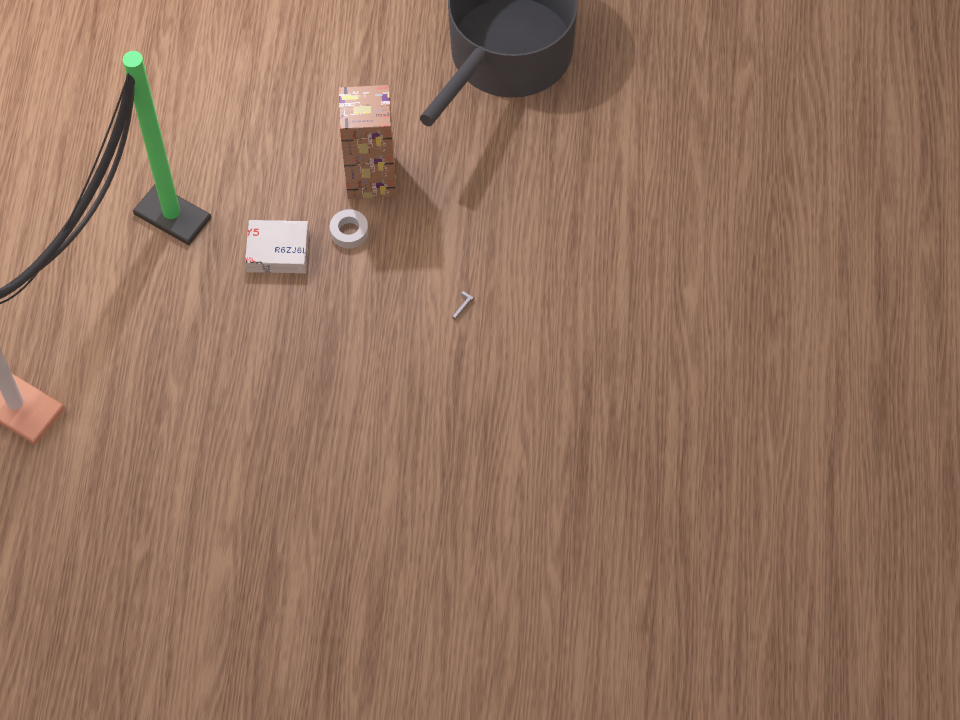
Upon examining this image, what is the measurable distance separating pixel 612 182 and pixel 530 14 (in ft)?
1.108

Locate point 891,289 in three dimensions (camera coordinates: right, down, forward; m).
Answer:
(0.613, -0.105, 3.145)

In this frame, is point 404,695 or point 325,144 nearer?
point 404,695

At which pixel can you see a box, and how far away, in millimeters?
(367, 141), 3085 millimeters

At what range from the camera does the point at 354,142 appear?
308.5cm

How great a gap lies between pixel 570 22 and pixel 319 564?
3.202ft

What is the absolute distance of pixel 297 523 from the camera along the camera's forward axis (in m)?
2.974

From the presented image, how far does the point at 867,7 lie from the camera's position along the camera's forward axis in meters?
3.385

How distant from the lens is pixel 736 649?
9.463 feet

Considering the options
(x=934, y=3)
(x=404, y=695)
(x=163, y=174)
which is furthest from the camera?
(x=934, y=3)

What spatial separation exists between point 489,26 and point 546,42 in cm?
9.6

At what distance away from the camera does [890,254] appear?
3.172 metres

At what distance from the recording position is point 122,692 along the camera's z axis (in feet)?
9.383

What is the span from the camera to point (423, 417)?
10.006 ft

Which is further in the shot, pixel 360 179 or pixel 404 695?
pixel 360 179

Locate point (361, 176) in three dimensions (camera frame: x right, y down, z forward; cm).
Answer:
(-17.8, -27.5, 316.7)

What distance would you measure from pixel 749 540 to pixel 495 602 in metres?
0.368

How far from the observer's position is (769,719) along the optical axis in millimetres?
2838
